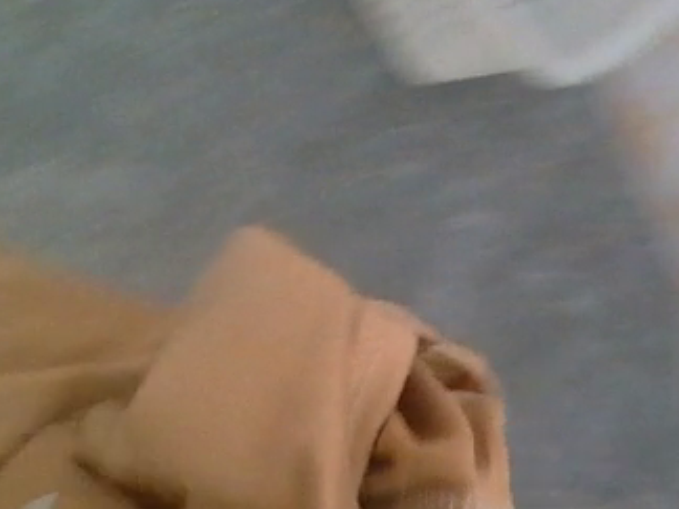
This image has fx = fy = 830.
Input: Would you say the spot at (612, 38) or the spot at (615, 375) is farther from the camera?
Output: the spot at (615, 375)
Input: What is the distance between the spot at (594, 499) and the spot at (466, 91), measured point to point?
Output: 26.3 cm
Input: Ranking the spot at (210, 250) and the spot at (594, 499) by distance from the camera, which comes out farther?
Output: the spot at (594, 499)
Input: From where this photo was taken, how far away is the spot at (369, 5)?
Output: 47.1 cm
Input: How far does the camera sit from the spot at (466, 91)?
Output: 50.3 cm
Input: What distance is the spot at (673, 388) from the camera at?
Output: 55.4 cm
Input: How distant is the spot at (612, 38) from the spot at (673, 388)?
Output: 26.3 cm
